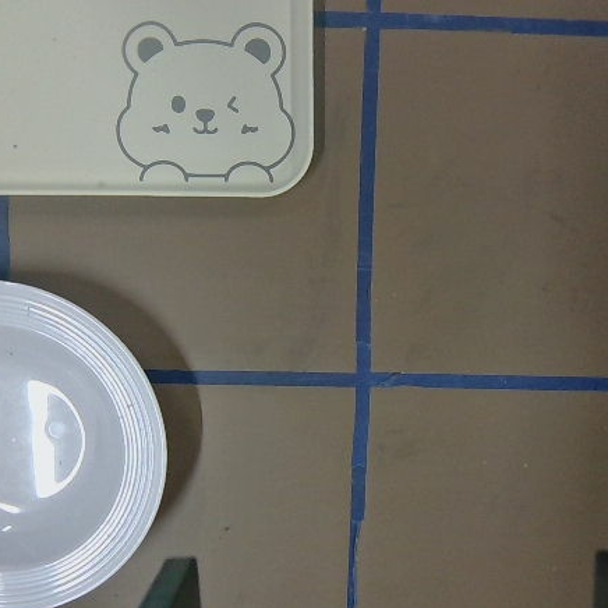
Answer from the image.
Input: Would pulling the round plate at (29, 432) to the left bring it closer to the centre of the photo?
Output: No
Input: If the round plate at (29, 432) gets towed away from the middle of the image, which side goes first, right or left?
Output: Left
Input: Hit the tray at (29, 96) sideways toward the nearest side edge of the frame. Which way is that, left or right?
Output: Left
